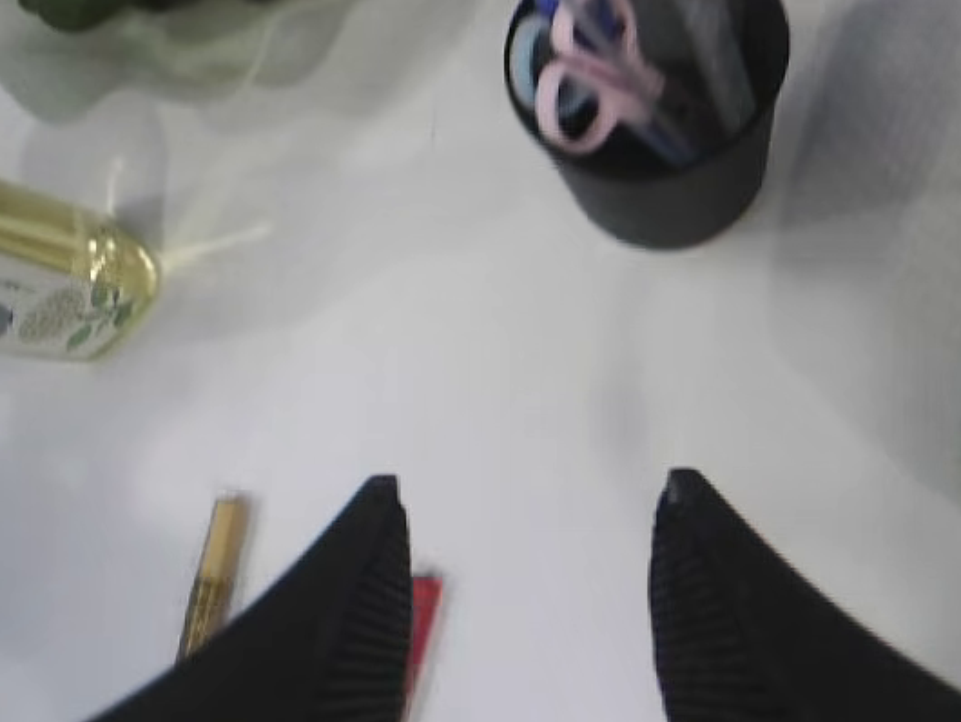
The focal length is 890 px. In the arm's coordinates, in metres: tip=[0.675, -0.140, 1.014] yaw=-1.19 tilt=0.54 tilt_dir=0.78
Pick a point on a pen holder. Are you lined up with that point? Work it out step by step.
Pen holder: pixel (651, 204)
Where the gripper would land: (644, 414)
Gap right in the image ≈ 0.008 m
Gap up in the image ≈ 0.069 m
Image right, in the arm's axes = (cos(yaw), sin(yaw)) = (cos(-1.19), sin(-1.19)) = (0.372, -0.928)
Image up, in the arm's axes = (-sin(yaw), cos(yaw)) = (0.928, 0.372)
Move = gap right · image right + gap up · image up = 0.008 · (0.372, -0.928) + 0.069 · (0.928, 0.372) = (0.067, 0.018) m
Goal = tip + move = (0.675, -0.140) + (0.067, 0.018) = (0.742, -0.122) m
Length of the move = √(0.067² + 0.018²) = 0.069 m
Lined up (within 0.02 m)? 0.069 ≥ 0.02, so no
